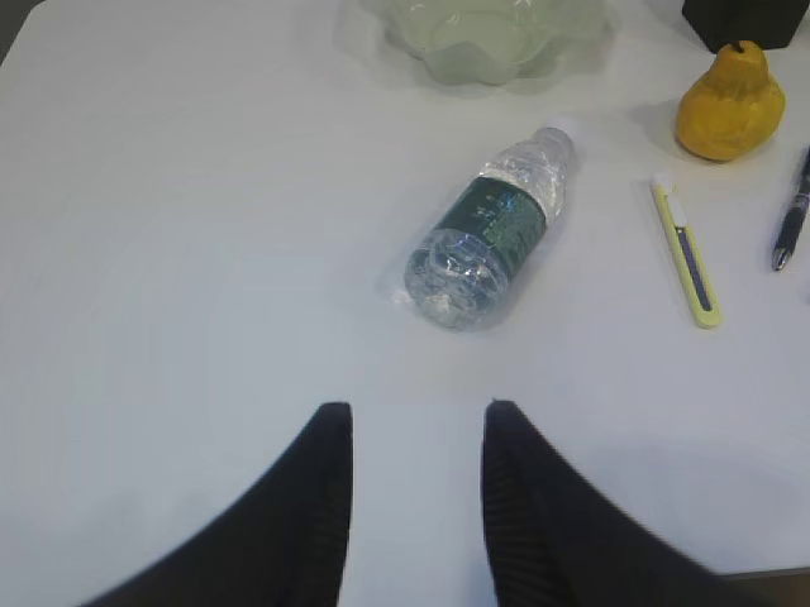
Quick one: the bottle relative to the gripper fingertips, in inches, axes x right, y down, z forward? (1.2, -1.6, 9.3)
Hey, could you tell me where the yellow pear sits relative to the gripper camera? Give me x, y, z in inches, with the axes defined as x right, y down, z forward. (9.0, -4.7, 17.3)
